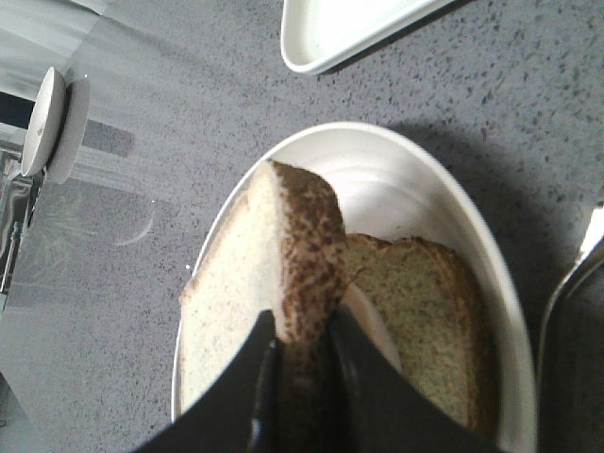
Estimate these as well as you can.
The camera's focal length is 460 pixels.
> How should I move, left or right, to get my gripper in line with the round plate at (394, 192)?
right
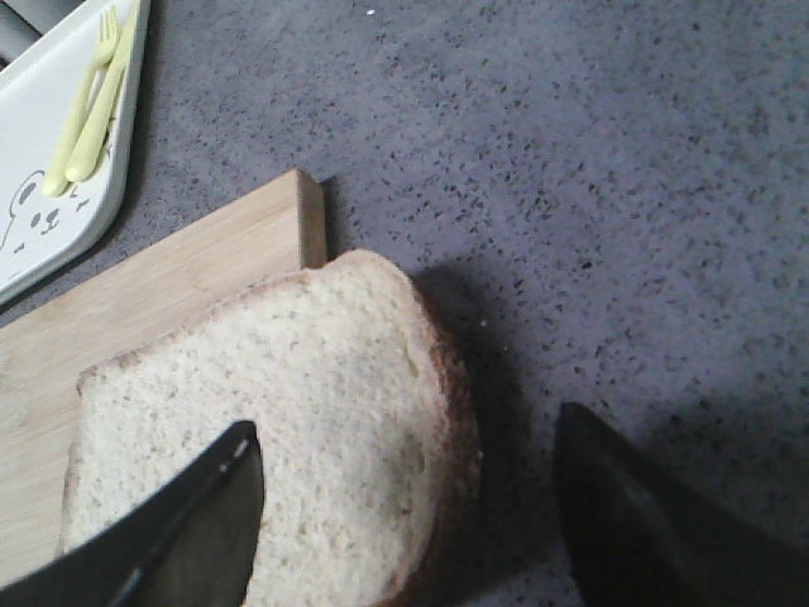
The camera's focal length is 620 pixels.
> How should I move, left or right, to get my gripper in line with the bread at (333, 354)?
left
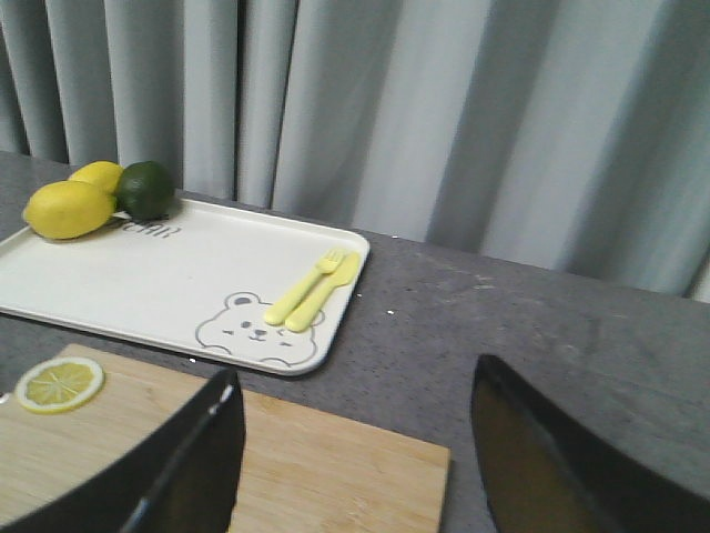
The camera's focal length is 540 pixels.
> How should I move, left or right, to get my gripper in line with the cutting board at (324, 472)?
left
